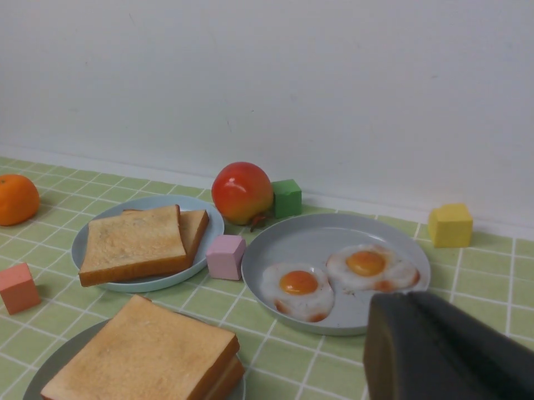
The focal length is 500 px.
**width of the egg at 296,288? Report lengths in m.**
0.076

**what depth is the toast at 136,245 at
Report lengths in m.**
0.570

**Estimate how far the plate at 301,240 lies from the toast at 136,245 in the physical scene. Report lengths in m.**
0.192

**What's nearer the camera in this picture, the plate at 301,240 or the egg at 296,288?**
egg

